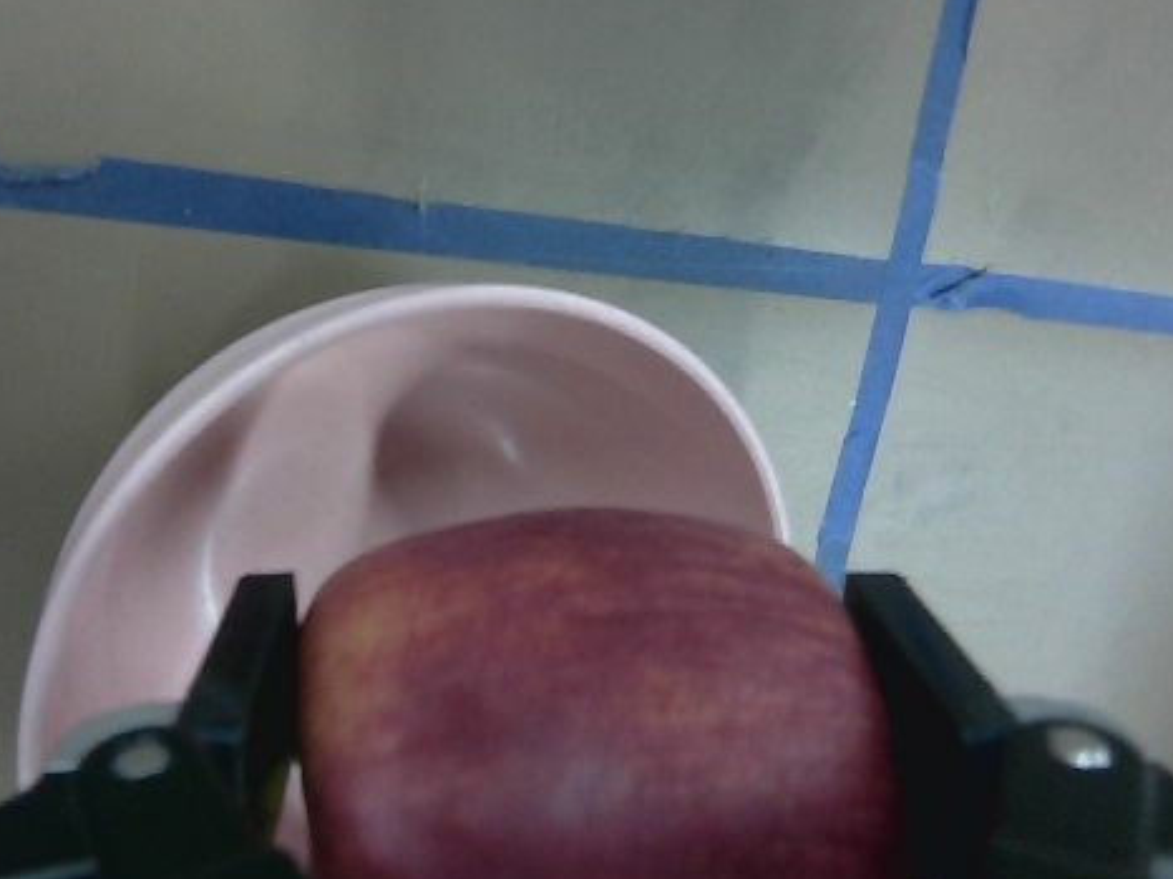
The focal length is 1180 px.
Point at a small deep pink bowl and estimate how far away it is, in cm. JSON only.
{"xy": [388, 414], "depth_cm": 21.8}
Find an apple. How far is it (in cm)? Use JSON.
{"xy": [595, 729], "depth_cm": 11.8}
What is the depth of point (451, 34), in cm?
20.6
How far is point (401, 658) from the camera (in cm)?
12.7
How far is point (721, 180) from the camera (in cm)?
23.7
